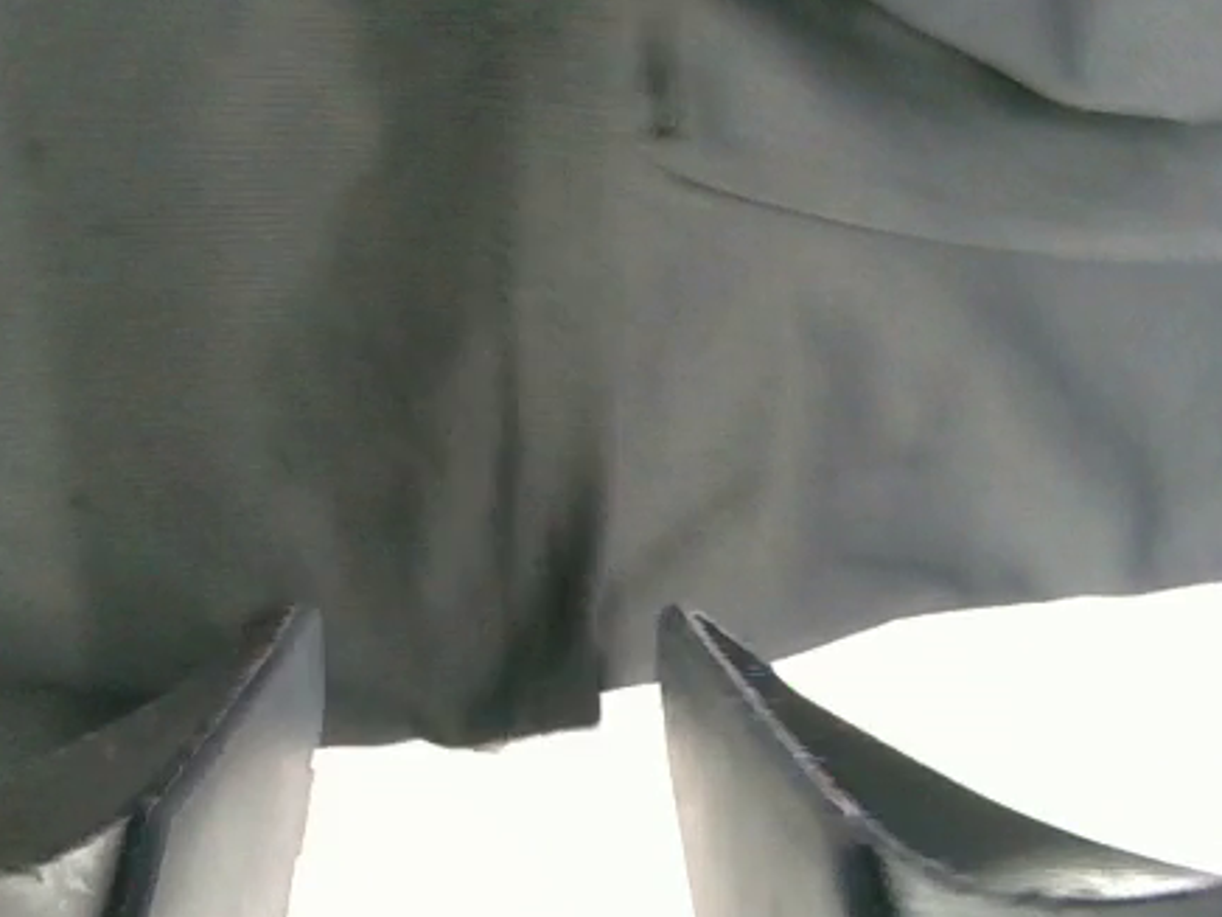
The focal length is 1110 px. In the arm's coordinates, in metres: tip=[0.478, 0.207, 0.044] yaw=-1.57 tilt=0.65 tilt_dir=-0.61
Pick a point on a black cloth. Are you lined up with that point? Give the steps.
Black cloth: pixel (489, 234)
Spot straight below the gripper: (423, 566)
Offset right in the picture ≈ 0.010 m
Offset up in the picture ≈ 0.050 m
Picture right, in the arm's axes = (cos(yaw), sin(yaw)) = (cos(-1.57), sin(-1.57)) = (0.001, -1.000)
Picture up, in the arm's axes = (-sin(yaw), cos(yaw)) = (1.000, 0.001)
Move = offset right × picture right + offset up × picture up = 0.010 × (0.001, -1.000) + 0.050 × (1.000, 0.001) = (0.050, -0.010) m
Goal = tip + move = (0.478, 0.207) + (0.050, -0.010) = (0.528, 0.197) m
Distance to move = √(0.050² + (-0.010)²) = 0.051 m
Lined up (within 0.02 m)? 0.051 ≥ 0.02, so no
